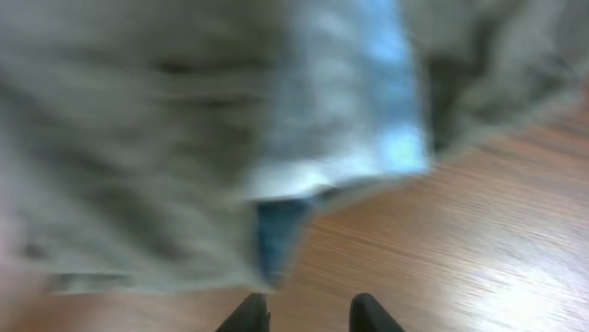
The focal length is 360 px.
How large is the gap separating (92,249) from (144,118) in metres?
0.105

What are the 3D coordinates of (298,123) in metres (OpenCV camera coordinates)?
(0.002, -0.022, 0.187)

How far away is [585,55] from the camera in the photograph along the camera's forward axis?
0.150 m

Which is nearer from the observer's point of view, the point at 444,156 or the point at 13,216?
the point at 444,156

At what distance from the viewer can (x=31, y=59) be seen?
0.221 m

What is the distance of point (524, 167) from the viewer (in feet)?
0.558

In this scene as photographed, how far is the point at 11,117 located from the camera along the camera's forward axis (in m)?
0.238

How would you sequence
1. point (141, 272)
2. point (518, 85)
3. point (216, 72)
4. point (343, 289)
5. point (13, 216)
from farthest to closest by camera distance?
point (13, 216)
point (141, 272)
point (343, 289)
point (216, 72)
point (518, 85)

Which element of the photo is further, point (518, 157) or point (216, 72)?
point (216, 72)

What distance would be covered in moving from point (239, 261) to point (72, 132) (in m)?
0.132

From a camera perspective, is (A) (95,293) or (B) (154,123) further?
(A) (95,293)

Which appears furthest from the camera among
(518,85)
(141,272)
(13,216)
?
(13,216)

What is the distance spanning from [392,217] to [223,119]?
0.107 metres

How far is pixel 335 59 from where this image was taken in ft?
0.571

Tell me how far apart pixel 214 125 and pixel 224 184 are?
0.111ft

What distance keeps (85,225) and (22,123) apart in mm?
76

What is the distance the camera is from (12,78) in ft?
0.751

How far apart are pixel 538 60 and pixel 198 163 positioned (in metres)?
0.177

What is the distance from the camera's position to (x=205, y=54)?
0.631 ft

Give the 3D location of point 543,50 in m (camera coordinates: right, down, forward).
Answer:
(0.109, -0.050, 0.153)

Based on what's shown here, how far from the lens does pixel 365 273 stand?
0.689ft

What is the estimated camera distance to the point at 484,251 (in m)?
0.188

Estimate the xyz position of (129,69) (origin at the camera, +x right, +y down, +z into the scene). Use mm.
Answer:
(-92, -54, 207)
